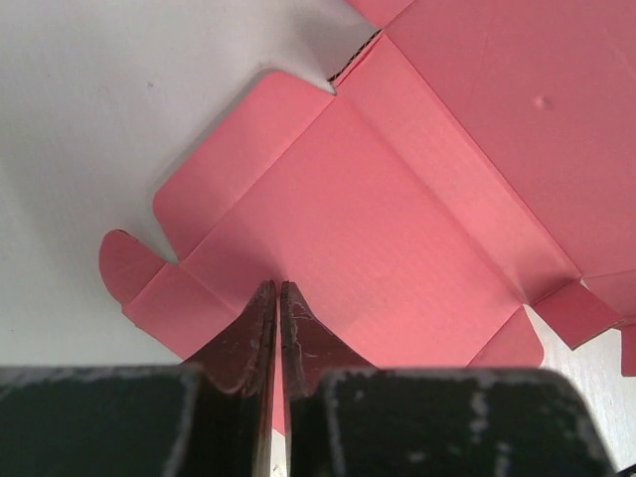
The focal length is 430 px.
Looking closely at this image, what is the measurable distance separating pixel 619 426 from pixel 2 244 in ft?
0.89

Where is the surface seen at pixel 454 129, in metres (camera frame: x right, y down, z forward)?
(0.048, -0.038, 0.155)

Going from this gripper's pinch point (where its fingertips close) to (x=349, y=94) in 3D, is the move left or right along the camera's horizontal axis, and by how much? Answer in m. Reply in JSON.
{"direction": "right", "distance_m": 0.025}

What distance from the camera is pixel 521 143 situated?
14.6 centimetres

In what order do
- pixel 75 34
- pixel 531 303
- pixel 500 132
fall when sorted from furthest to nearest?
pixel 531 303 → pixel 500 132 → pixel 75 34

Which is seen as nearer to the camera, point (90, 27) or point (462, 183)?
point (90, 27)

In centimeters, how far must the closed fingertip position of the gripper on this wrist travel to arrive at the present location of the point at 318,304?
1.7

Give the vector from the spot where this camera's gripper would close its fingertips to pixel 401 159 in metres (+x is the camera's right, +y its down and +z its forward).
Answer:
(0.044, -0.046, 0.006)

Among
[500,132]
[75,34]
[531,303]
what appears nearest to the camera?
[75,34]

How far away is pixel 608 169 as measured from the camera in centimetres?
13.4

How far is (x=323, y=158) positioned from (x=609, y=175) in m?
0.09

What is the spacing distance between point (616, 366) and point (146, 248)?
213 millimetres

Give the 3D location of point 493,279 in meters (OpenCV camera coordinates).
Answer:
(0.068, 0.016, 0.173)

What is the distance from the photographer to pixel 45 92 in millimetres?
123

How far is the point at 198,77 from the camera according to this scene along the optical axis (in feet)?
0.44

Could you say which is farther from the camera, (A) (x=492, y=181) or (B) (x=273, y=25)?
(A) (x=492, y=181)

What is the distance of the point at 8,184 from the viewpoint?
0.12 metres

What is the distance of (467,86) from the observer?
0.14 m

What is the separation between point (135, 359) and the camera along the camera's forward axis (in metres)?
0.14

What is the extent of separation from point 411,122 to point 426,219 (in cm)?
3.5

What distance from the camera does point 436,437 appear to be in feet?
0.10

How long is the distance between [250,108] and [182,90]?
2.3cm

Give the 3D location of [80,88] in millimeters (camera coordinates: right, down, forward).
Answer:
(-73, -46, 126)

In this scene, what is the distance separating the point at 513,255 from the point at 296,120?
0.10m

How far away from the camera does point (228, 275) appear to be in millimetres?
146

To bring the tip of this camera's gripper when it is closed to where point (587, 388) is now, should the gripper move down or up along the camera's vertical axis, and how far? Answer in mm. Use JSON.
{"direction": "down", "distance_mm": 50}

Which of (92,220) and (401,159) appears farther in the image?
(401,159)
